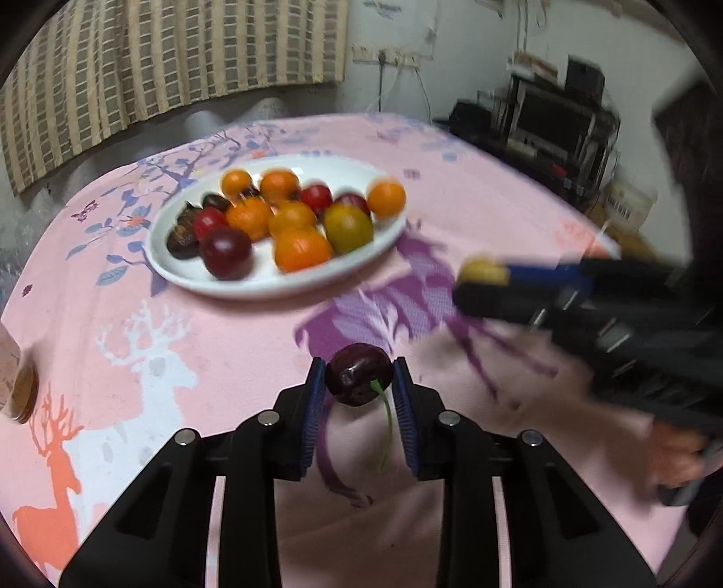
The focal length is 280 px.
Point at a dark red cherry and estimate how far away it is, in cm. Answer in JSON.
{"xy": [357, 373], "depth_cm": 11.5}
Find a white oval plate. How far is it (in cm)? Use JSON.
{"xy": [190, 272], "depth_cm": 20.5}
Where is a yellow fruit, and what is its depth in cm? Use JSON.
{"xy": [481, 272], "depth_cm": 11.3}
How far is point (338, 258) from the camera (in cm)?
21.1
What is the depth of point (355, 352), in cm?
12.7
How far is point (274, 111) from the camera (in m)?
0.854
